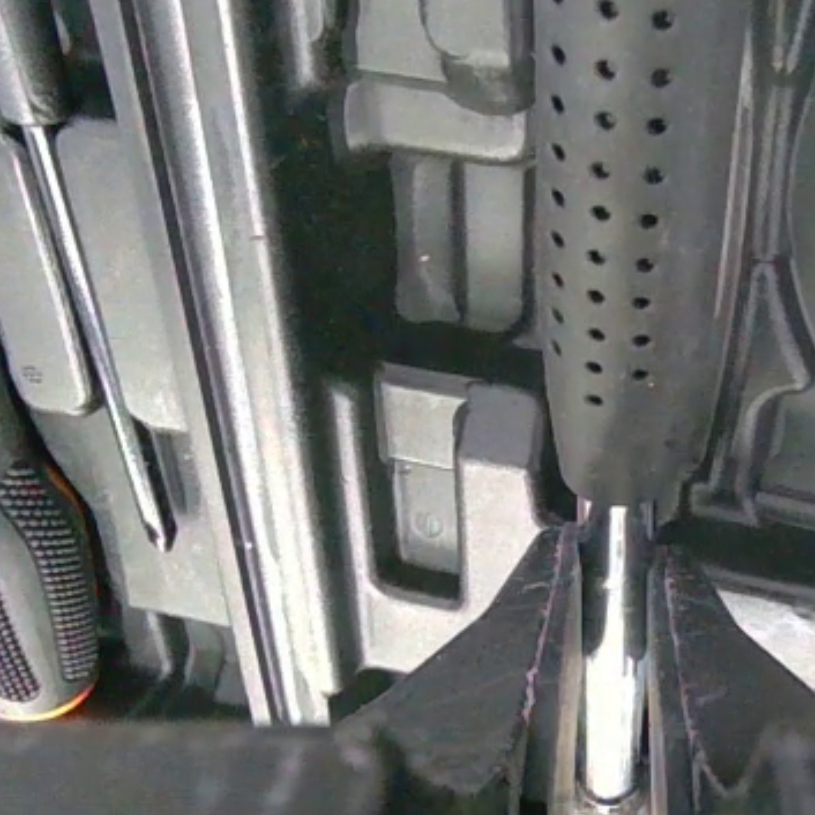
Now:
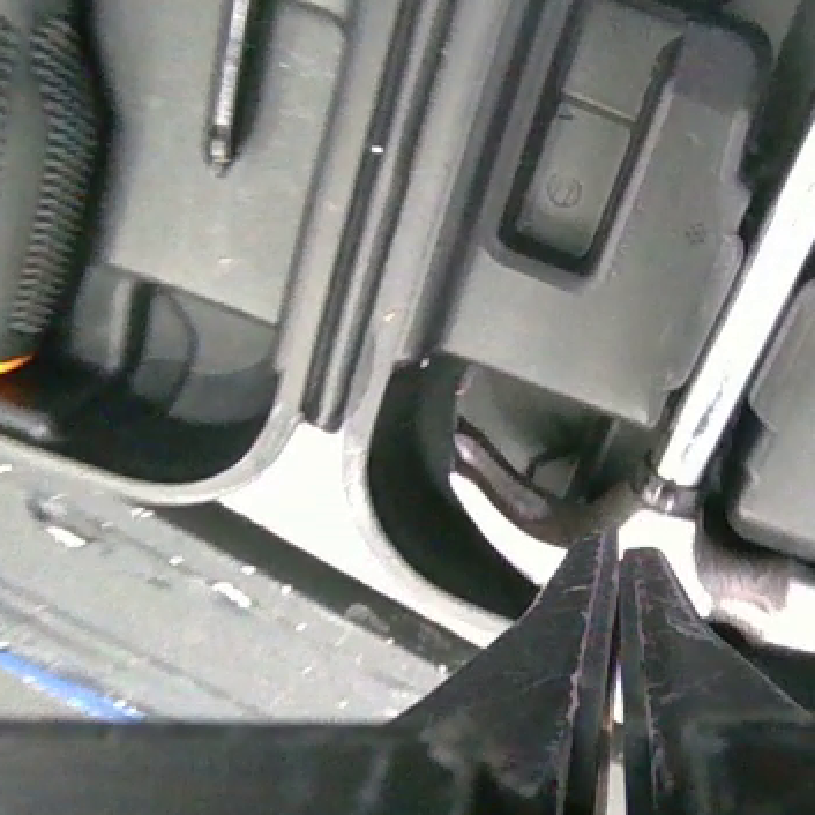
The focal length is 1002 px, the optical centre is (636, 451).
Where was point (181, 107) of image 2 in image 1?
[125, 501]
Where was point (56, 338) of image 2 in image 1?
[114, 658]
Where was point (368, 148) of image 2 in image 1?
[239, 544]
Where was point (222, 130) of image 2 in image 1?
[152, 523]
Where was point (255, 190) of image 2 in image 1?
[201, 550]
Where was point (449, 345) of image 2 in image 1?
[374, 663]
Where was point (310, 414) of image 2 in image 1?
hidden
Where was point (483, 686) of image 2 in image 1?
on the gripper
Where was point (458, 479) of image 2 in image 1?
hidden
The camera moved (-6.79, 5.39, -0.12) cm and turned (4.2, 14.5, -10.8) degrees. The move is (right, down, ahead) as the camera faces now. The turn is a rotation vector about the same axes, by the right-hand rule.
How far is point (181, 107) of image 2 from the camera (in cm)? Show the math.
In image 1: (125, 501)
Lens distortion: small
Corrected for the turn = (125, 501) rotated by (-4.2, -14.5, 10.8) degrees = (-260, 449)
Parallax in x = -260 - 181 = -441 px
Pixels from centre = -260 - 636 = -896 px
Depth = (focal length × move right - pixels from centre × move ahead) / parallax = (1002 × (-6.79) - (-896) × (-0.12)) / (-441) = (-6803.58 - 107.52) / (-441) = -6911.1 / (-441) = 15.7 cm
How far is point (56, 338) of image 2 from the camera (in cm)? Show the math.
In image 1: (114, 658)
Lens distortion: small
Corrected for the turn = (114, 658) rotated by (-4.2, -14.5, 10.8) degrees = (-326, 634)
Parallax in x = -326 - 56 = -382 px
Pixels from centre = -326 - 636 = -962 px
Depth = (focal length × move right - pixels from centre × move ahead) / parallax = (1002 × (-6.79) - (-962) × (-0.12)) / (-382) = (-6803.58 - 115.44) / (-382) = -6919.02 / (-382) = 18.1 cm
